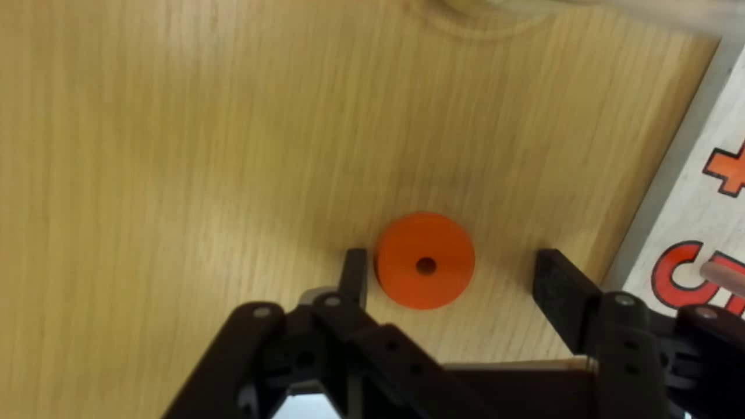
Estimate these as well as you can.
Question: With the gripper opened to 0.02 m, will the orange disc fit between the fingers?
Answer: No

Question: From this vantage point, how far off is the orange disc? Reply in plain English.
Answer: The orange disc sits about 0.152 m away.

